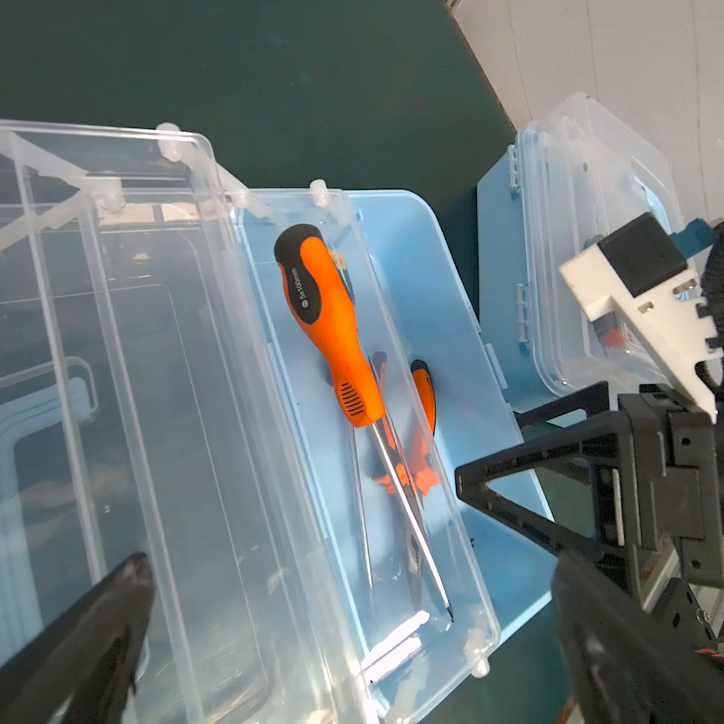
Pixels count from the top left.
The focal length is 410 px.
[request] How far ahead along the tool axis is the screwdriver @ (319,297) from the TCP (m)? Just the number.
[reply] 0.129
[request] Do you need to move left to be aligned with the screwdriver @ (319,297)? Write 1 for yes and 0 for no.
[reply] 1
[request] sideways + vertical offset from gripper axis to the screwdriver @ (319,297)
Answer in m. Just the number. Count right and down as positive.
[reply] (-0.017, -0.021)
